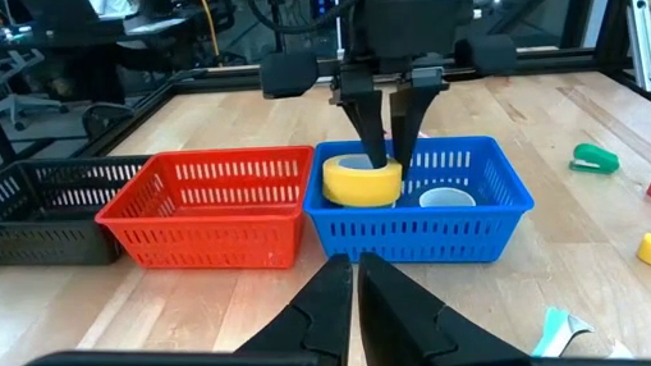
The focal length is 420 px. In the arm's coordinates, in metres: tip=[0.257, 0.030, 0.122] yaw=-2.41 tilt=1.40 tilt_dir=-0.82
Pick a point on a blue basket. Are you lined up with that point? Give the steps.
Blue basket: at (409, 233)
Spot straight below the gripper: below the image
Offset right in the image ≈ 0.050 m
Offset up in the image ≈ 0.157 m
Image right, in the arm's axes = (cos(yaw), sin(yaw)) = (cos(-2.41), sin(-2.41)) = (-0.744, -0.668)
Image up, in the arm's axes = (-sin(yaw), cos(yaw)) = (0.668, -0.744)
Move = offset right × image right + offset up × image up = 0.050 × (-0.744, -0.668) + 0.157 × (0.668, -0.744) = (0.068, -0.150) m
Target = tip + move = (0.257, 0.030) + (0.068, -0.150) = (0.325, -0.120) m
Distance to move = √(0.068² + (-0.150)²) = 0.165 m
Lined up (within 0.02 m)? 0.165 ≥ 0.02, so no
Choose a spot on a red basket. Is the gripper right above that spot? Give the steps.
Red basket: at (220, 195)
Spot straight below the gripper: below the image
Offset right in the image ≈ -0.111 m
Offset up in the image ≈ 0.265 m
Image right, in the arm's axes = (cos(yaw), sin(yaw)) = (cos(-2.41), sin(-2.41)) = (-0.744, -0.668)
Image up, in the arm's axes = (-sin(yaw), cos(yaw)) = (0.668, -0.744)
Move = offset right × image right + offset up × image up = -0.111 × (-0.744, -0.668) + 0.265 × (0.668, -0.744) = (0.260, -0.123) m
Target = tip + move = (0.257, 0.030) + (0.260, -0.123) = (0.517, -0.093) m
Distance to move = √(0.260² + (-0.123)²) = 0.288 m
Lined up (within 0.02 m)? 0.288 ≥ 0.02, so no
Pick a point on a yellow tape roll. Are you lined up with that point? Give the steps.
Yellow tape roll: at (358, 186)
Spot straight below the gripper: below the image
Offset right in the image ≈ 0.017 m
Offset up in the image ≈ 0.196 m
Image right, in the arm's axes = (cos(yaw), sin(yaw)) = (cos(-2.41), sin(-2.41)) = (-0.744, -0.668)
Image up, in the arm's axes = (-sin(yaw), cos(yaw)) = (0.668, -0.744)
Move = offset right × image right + offset up × image up = 0.017 × (-0.744, -0.668) + 0.196 × (0.668, -0.744) = (0.118, -0.157) m
Target = tip + move = (0.257, 0.030) + (0.118, -0.157) = (0.375, -0.127) m
Distance to move = √(0.118² + (-0.157)²) = 0.196 m
Lined up (within 0.02 m)? 0.196 ≥ 0.02, so no
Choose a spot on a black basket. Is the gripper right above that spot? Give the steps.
Black basket: at (49, 232)
Spot straight below the gripper: below the image
Offset right in the image ≈ -0.223 m
Offset up in the image ≈ 0.176 m
Image right, in the arm's axes = (cos(yaw), sin(yaw)) = (cos(-2.41), sin(-2.41)) = (-0.744, -0.668)
Image up, in the arm's axes = (-sin(yaw), cos(yaw)) = (0.668, -0.744)
Move = offset right × image right + offset up × image up = -0.223 × (-0.744, -0.668) + 0.176 × (0.668, -0.744) = (0.283, 0.018) m
Target = tip + move = (0.257, 0.030) + (0.283, 0.018) = (0.540, 0.048) m
Distance to move = √(0.283² + 0.018²) = 0.284 m
Lined up (within 0.02 m)? 0.284 ≥ 0.02, so no
